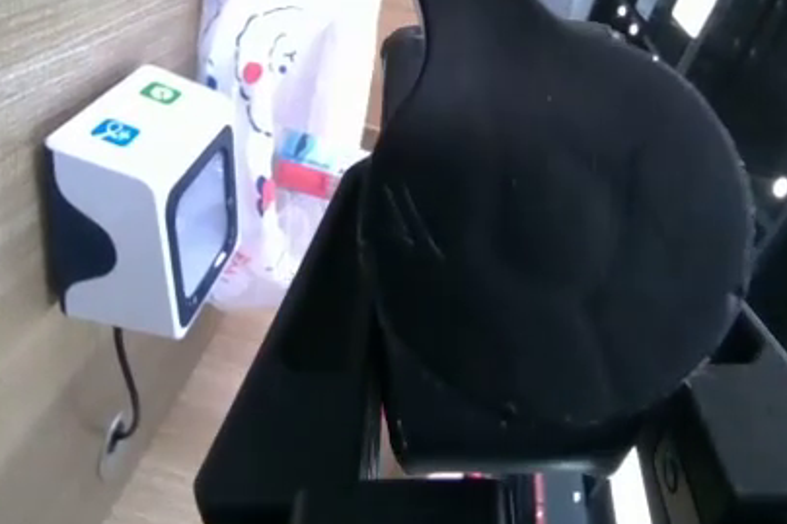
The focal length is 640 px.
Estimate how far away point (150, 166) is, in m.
0.285
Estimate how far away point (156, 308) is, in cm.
31.9
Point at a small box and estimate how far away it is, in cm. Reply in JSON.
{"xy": [137, 154], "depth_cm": 28.6}
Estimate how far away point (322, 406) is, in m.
0.077
